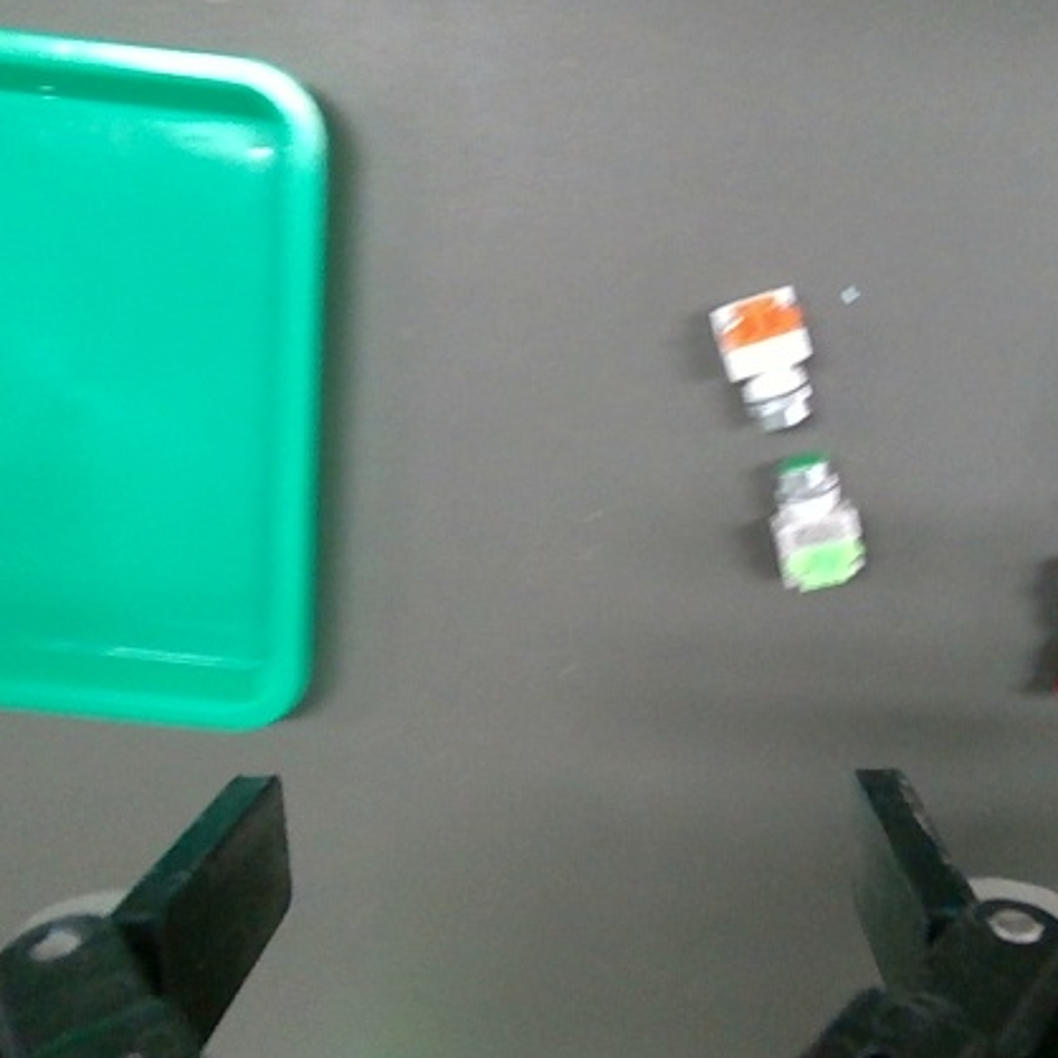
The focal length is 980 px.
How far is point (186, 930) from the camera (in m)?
0.118
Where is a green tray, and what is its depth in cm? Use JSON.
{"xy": [74, 229], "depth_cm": 48.3}
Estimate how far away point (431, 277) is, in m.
0.489
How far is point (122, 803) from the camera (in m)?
0.557
